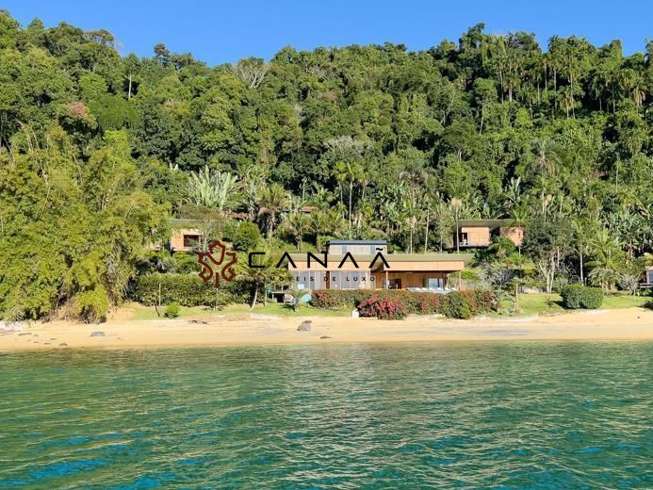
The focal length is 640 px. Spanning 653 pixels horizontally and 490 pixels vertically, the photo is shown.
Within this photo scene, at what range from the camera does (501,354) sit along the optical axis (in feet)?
105

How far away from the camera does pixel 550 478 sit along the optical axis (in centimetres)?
1230

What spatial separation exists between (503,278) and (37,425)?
1845 inches

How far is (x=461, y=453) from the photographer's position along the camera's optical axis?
45.4 ft

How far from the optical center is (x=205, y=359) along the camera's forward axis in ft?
98.4

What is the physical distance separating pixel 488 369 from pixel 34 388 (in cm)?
1750

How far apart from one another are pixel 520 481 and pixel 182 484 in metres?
6.31

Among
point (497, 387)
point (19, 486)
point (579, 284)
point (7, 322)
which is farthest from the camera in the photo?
point (579, 284)

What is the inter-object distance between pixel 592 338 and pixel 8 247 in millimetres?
38004

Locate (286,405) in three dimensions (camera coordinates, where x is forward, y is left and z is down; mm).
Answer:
(18948, 1186, 4794)

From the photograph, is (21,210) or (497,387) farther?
(21,210)

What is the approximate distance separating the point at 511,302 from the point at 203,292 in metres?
24.7

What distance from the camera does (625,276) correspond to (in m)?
58.5

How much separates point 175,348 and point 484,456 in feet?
80.4

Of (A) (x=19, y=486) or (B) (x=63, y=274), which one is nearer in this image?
(A) (x=19, y=486)

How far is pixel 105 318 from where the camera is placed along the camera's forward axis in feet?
143

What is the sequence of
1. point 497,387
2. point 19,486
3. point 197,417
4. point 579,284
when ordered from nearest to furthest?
point 19,486 < point 197,417 < point 497,387 < point 579,284

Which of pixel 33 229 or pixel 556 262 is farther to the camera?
pixel 556 262

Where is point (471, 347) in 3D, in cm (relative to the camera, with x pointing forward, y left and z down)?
(3564, -796, 565)

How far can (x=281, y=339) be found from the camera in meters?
38.5

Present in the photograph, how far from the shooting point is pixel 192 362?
2898 cm

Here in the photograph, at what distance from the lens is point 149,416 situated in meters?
17.2

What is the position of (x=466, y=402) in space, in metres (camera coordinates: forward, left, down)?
(19.51, -4.23, 4.78)
